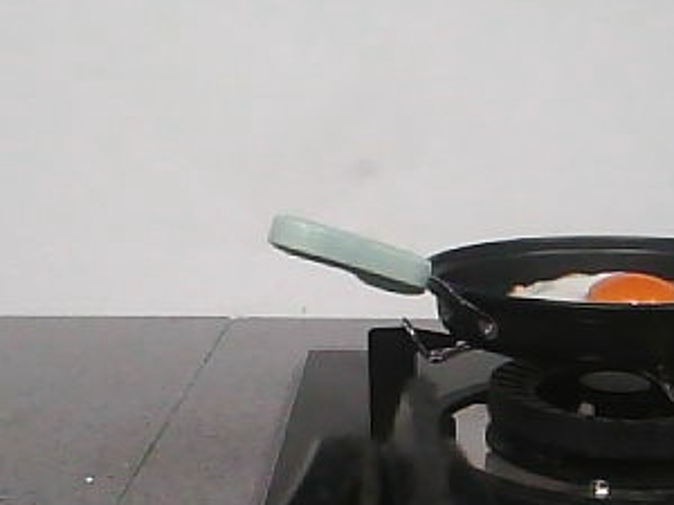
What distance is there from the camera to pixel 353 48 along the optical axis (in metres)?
0.71

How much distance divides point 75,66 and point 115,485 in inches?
13.46

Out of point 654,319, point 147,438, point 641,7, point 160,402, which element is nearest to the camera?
point 654,319

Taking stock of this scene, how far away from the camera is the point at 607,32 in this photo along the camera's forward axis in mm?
700

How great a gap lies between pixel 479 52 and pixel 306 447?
32.1cm

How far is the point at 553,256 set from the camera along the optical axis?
0.52 meters

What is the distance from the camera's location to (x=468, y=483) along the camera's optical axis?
0.11m

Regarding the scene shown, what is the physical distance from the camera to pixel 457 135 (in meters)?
0.72

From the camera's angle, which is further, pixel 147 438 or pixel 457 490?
pixel 147 438

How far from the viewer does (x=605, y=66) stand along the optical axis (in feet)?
2.31

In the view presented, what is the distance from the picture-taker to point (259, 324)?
2.395 feet

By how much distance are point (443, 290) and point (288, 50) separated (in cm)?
32.9

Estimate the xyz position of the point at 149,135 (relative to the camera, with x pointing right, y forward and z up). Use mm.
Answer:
(-122, 726, 76)

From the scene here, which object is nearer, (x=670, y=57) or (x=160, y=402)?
(x=160, y=402)

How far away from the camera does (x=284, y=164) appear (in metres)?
0.73

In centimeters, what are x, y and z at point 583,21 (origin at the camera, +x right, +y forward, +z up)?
(15.7, 69.9, 14.8)

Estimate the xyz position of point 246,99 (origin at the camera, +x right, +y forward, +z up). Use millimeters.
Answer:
(-59, 718, 99)

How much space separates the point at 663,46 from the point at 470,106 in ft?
0.42

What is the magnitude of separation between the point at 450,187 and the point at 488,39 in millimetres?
99

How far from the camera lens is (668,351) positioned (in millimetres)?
386

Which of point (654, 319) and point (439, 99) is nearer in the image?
point (654, 319)

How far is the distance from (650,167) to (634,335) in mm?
360

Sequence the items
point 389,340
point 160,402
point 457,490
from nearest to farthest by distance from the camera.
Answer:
point 457,490 < point 389,340 < point 160,402
